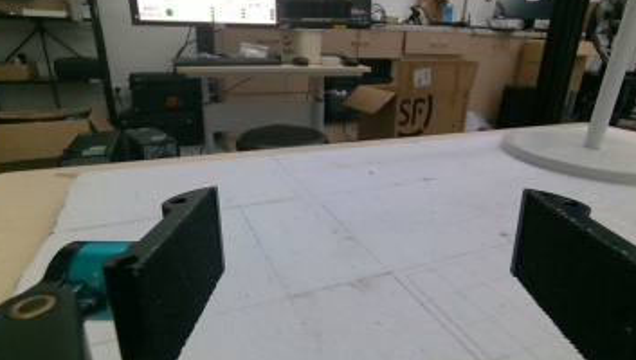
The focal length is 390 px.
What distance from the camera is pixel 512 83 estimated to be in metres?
3.336

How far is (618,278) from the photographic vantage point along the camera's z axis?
0.211ft

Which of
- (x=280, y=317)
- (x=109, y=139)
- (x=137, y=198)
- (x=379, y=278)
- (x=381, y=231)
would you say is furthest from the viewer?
(x=109, y=139)

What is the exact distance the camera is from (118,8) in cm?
266.8

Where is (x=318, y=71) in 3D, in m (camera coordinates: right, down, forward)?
(0.002, -0.449, 1.626)

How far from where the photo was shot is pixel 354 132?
296.4 centimetres

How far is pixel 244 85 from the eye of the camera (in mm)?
2272

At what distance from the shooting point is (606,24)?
2.958 metres

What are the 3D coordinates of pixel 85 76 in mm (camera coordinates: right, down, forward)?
(-1508, -672, 2591)

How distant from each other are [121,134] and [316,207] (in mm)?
1627

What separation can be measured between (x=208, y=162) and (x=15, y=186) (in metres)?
0.194

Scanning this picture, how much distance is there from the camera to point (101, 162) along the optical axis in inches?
55.77

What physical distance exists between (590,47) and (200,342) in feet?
12.242

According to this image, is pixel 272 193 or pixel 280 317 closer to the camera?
pixel 280 317

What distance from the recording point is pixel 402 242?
272 mm

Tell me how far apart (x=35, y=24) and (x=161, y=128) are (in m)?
1.024

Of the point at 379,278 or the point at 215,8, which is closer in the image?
the point at 379,278

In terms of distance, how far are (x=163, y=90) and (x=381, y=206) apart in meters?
2.683

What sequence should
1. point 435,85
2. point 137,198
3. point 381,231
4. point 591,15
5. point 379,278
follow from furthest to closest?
point 591,15 → point 435,85 → point 137,198 → point 381,231 → point 379,278

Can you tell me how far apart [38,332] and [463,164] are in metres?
0.436

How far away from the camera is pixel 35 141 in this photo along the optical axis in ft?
6.949

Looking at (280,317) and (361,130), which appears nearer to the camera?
(280,317)

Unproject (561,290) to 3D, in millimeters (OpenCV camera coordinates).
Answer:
(53, 24, 82)
